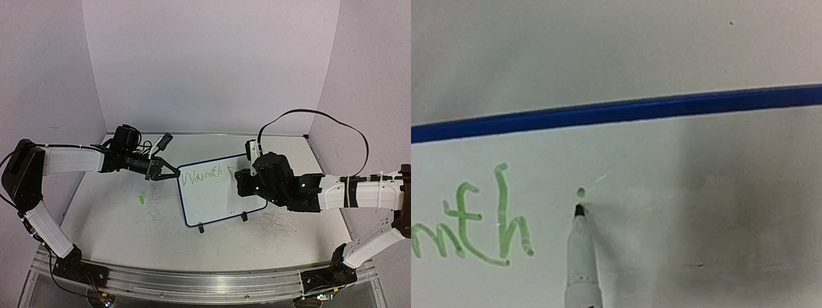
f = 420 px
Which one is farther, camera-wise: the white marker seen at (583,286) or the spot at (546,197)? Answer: spot at (546,197)
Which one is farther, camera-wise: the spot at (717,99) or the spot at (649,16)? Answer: spot at (649,16)
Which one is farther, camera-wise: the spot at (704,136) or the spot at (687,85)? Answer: spot at (687,85)
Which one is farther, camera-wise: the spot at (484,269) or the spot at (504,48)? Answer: spot at (504,48)
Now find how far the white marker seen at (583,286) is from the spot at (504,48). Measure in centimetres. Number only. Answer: 43.7
